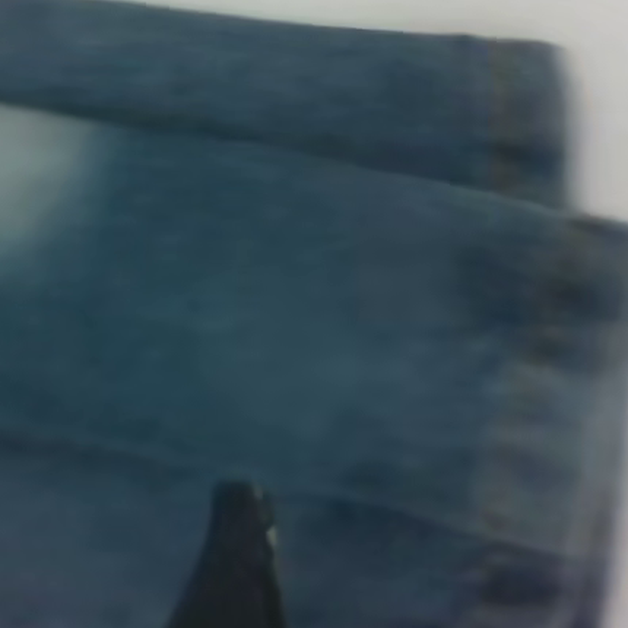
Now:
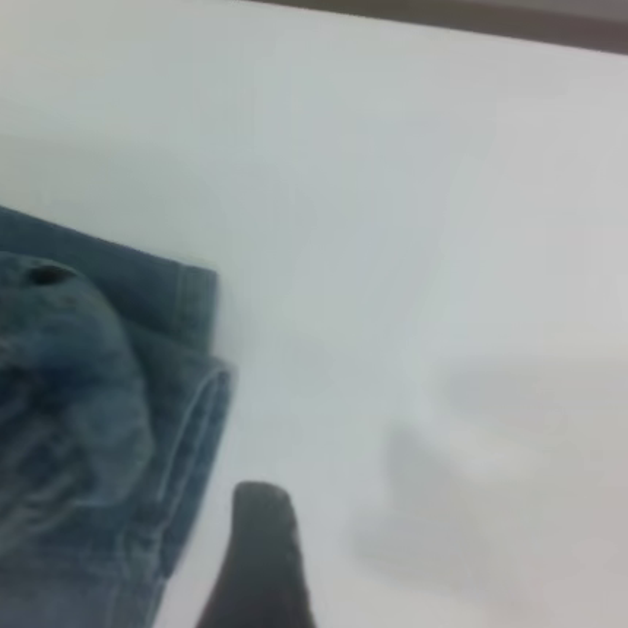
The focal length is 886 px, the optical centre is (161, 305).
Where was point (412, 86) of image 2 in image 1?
out of view
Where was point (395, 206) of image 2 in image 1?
out of view
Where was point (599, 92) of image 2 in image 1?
out of view
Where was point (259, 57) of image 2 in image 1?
out of view
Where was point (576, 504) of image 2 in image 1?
out of view
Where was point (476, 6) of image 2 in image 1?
out of view
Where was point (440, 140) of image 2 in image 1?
out of view
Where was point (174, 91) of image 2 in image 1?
out of view
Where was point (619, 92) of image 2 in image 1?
out of view
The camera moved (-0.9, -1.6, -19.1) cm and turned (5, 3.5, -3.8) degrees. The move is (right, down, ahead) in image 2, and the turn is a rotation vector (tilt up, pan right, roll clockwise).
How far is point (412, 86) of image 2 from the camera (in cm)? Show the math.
Same point in image 1: out of view, so can't triangulate
Estimated depth ≈ 42.0 cm
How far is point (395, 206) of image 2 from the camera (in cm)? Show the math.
Same point in image 1: out of view, so can't triangulate
Estimated depth ≈ 41.3 cm
